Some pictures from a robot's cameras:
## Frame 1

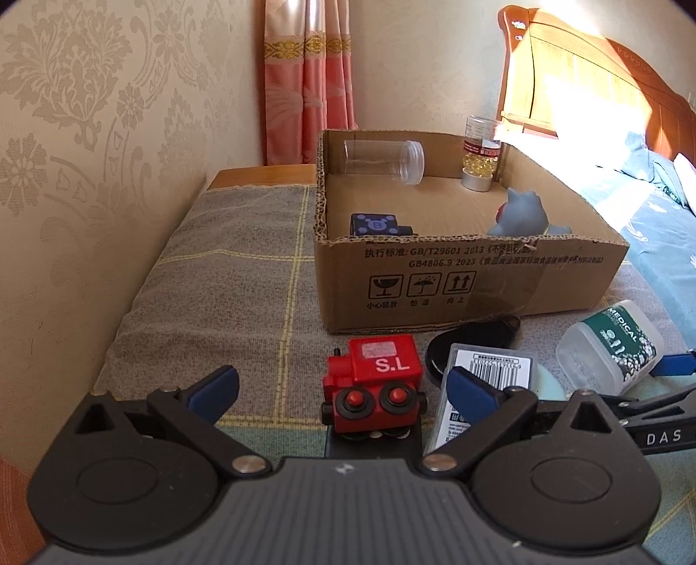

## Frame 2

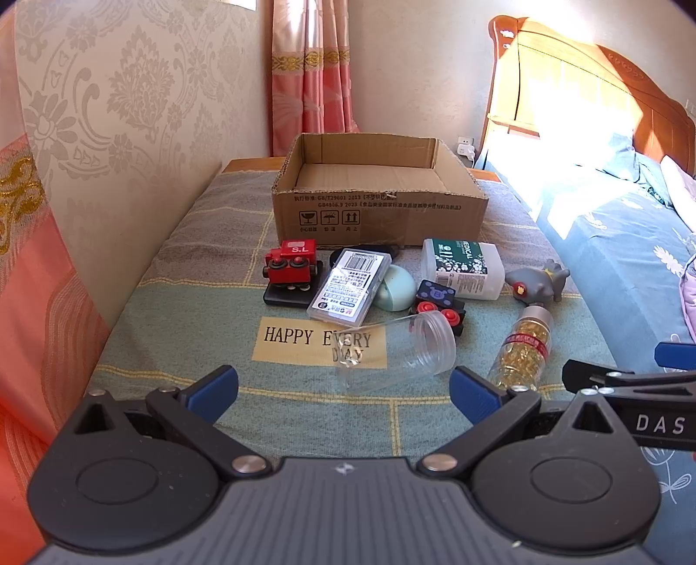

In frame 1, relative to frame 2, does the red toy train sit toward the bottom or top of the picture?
Bottom
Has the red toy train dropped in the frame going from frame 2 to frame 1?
Yes
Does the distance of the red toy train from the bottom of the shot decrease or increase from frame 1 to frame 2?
Increase
